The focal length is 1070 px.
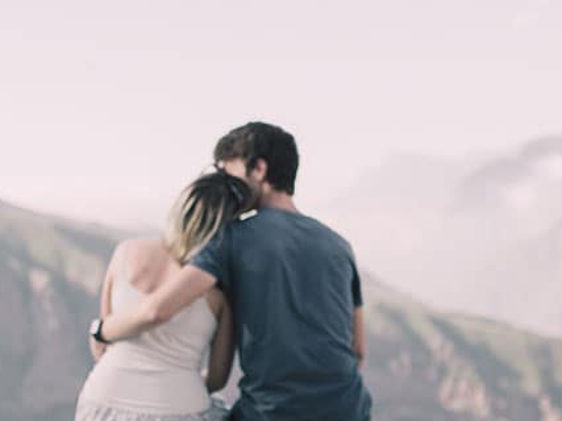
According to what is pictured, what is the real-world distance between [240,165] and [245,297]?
64 cm

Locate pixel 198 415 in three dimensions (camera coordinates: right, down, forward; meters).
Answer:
(-0.41, 1.00, 5.22)

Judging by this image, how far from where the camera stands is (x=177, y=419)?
202 inches

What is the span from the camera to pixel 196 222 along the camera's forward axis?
5006 millimetres

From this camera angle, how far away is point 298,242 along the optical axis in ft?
16.8

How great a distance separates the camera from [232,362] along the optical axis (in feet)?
18.2

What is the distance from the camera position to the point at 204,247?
5.01 metres

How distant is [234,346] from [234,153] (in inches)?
38.6

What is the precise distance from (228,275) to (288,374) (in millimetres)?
547

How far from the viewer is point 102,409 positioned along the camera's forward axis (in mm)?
5189

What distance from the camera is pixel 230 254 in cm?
506

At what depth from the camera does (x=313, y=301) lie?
5.13 m

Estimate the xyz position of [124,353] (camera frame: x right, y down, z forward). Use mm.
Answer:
(-754, 688, 5126)

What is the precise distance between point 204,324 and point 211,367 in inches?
13.5

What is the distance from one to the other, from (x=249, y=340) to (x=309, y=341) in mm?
288

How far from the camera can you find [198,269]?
16.2 ft

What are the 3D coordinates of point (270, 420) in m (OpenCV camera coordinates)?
(-0.05, 1.00, 5.10)

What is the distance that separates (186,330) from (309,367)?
0.61 metres
